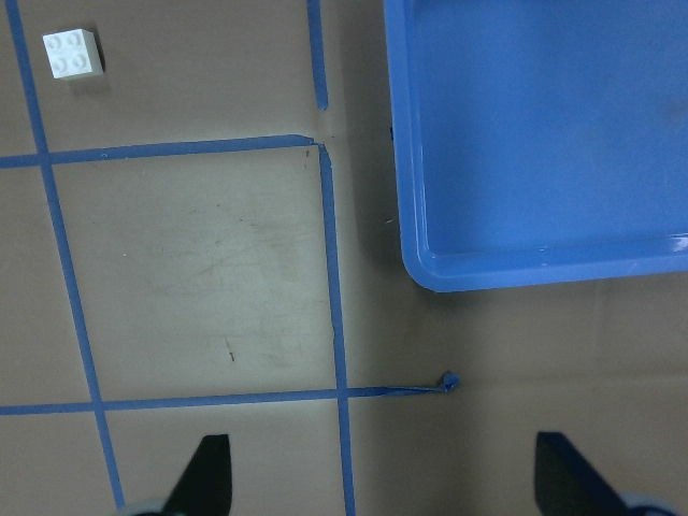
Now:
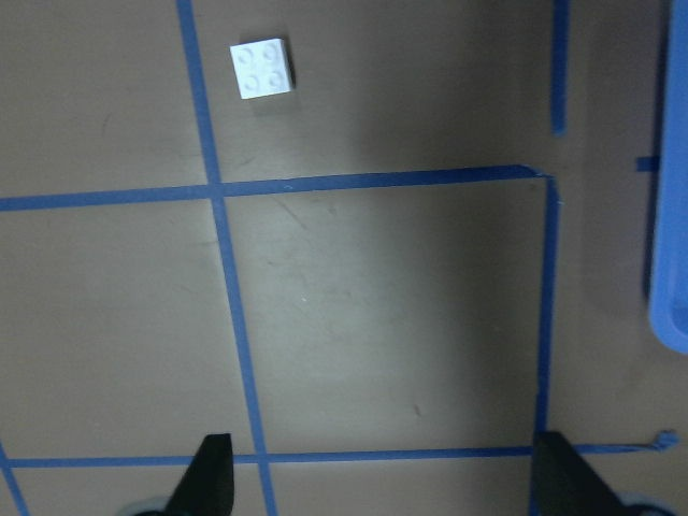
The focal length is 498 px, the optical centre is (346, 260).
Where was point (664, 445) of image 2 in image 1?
[449, 386]
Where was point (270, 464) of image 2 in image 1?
[106, 412]
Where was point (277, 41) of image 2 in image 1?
[80, 31]
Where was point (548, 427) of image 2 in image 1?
[348, 371]
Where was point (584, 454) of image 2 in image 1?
[382, 396]
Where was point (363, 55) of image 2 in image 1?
[158, 46]
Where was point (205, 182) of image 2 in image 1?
[35, 151]
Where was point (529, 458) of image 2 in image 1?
[335, 401]
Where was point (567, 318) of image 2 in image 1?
[349, 269]
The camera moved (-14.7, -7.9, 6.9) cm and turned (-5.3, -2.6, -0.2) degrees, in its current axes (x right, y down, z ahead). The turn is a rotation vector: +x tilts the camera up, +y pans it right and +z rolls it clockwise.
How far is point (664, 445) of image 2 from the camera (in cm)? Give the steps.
Same point in image 1: (449, 386)
Lens distortion: small
Without the rotation = (449, 386) rotated by (5.3, 2.6, 0.2) degrees = (470, 339)
Shift in x = 470 − 664 = -194 px
Pixels from centre = 470 − 346 = 124 px
Depth = (focal length × move right − pixels from centre × move ahead) ÷ shift = (498 × (-14.7) − 124 × 6.9) ÷ (-194) = (-7320.6 − 855.6) ÷ (-194) = -8176.2 ÷ (-194) = 42.1 cm
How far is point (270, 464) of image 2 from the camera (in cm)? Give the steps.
Same point in image 1: (106, 412)
Lens distortion: small
Without the rotation = (106, 412) rotated by (5.3, 2.6, 0.2) degrees = (138, 360)
Shift in x = 138 − 270 = -132 px
Pixels from centre = 138 − 346 = -208 px
Depth = (focal length × move right − pixels from centre × move ahead) ÷ shift = (498 × (-14.7) − (-208) × 6.9) ÷ (-132) = (-7320.6 − (-1435.2)) ÷ (-132) = -5885.4 ÷ (-132) = 44.6 cm
